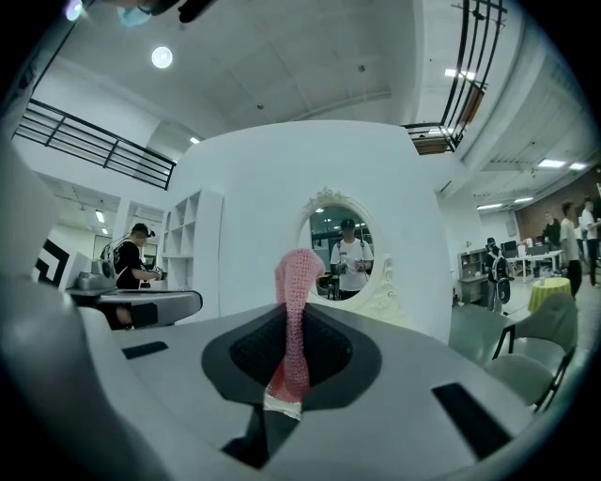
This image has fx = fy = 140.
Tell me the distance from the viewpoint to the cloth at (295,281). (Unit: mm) about 99 millimeters
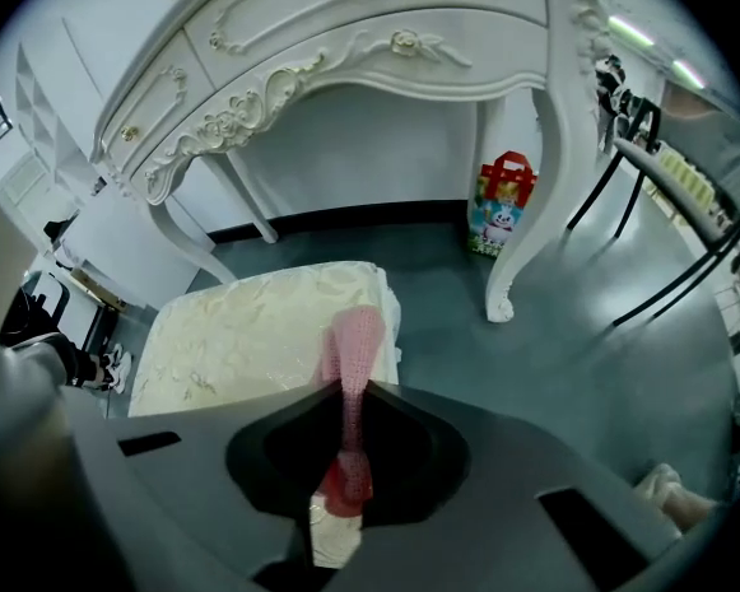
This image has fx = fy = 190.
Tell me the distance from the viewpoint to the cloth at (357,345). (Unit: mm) about 101 millimeters
